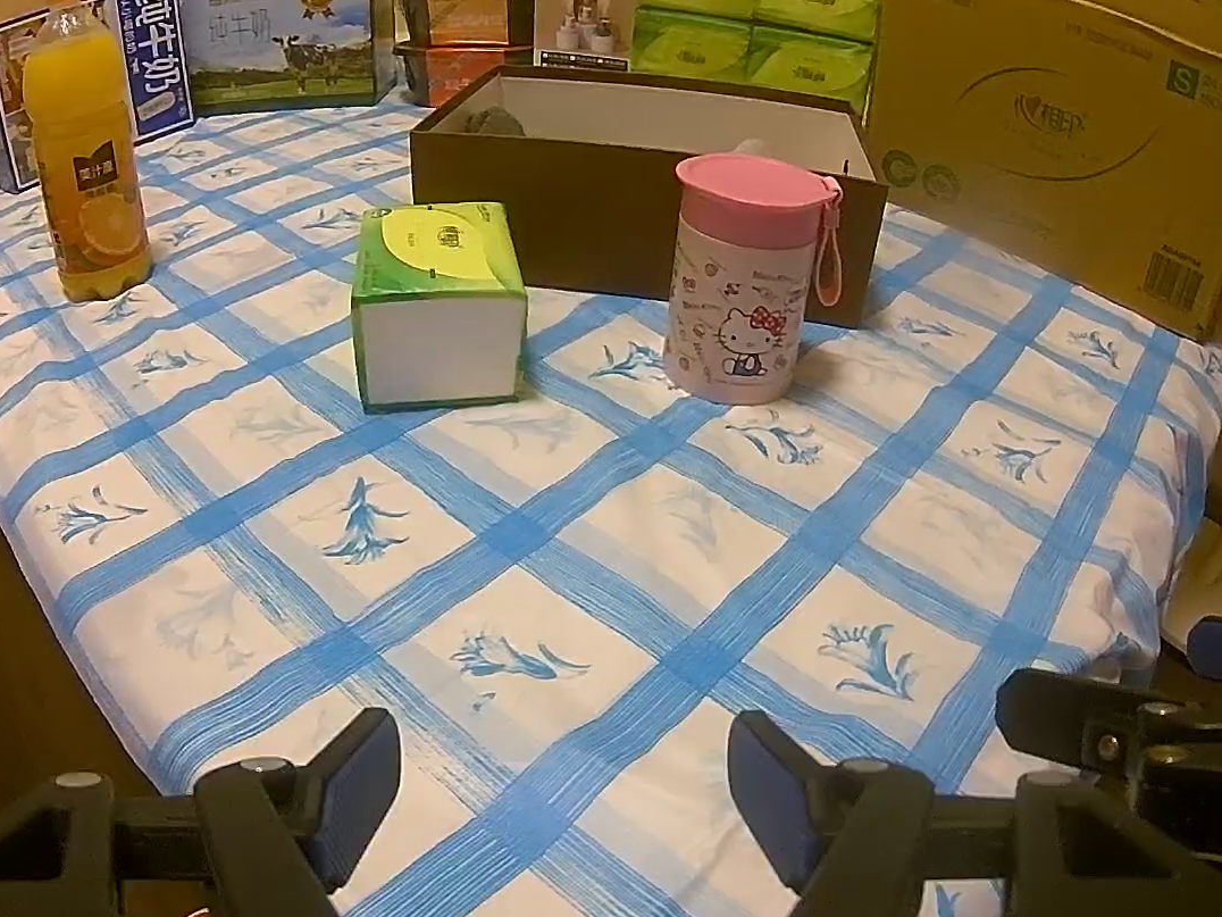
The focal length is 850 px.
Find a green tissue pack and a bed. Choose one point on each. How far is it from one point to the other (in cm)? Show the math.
Green tissue pack: at (437, 307), depth ≈ 46.1 cm
Bed: at (702, 551), depth ≈ 42.3 cm
Offset across the image ≈ 19.4 cm
Depth offset = 46.1 - 42.3 = 3.8 cm
Total distance = sqrt(offset across the image^2 + depth offset^2) = sqrt(19.4^2 + 3.8^2) = 19.8 cm
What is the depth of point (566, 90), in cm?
73.8
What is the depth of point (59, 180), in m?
0.55
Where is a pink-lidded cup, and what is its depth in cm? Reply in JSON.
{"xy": [747, 278], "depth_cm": 46.6}
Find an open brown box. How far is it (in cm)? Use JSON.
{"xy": [645, 199], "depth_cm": 55.9}
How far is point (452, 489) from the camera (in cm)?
45.2
